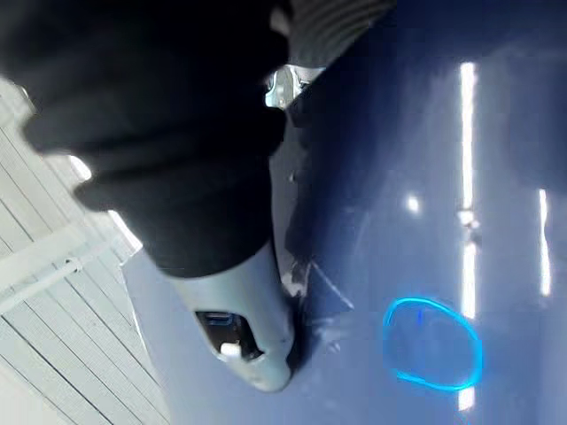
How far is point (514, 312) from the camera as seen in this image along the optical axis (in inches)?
3.24

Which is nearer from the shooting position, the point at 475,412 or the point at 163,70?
the point at 163,70

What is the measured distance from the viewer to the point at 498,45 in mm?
81

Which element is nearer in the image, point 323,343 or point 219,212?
point 219,212

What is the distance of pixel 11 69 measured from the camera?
6.5 centimetres

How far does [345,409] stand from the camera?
114mm

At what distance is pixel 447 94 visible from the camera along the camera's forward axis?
3.55 inches

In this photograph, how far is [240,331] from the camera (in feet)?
0.274

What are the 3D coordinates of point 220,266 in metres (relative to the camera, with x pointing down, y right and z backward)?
(0.012, -0.015, -0.074)

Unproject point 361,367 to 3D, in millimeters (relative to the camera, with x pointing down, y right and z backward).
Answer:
(58, 34, -106)

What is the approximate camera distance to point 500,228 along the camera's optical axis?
84 millimetres

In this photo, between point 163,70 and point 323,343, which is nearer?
point 163,70

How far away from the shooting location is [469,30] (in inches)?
3.36

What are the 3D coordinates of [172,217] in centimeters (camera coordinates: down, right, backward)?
(-0.2, -2.9, -7.6)

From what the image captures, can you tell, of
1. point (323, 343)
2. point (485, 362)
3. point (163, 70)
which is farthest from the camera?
point (323, 343)

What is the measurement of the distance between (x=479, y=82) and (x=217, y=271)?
0.101 m

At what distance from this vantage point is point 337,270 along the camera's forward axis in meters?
0.111

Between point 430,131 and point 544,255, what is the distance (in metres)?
0.051

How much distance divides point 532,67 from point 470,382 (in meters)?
0.101

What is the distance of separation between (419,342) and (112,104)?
4.77 inches

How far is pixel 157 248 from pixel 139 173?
0.021 m

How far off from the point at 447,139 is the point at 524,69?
0.027 m

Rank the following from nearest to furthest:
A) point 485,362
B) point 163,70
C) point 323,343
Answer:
point 163,70 < point 485,362 < point 323,343
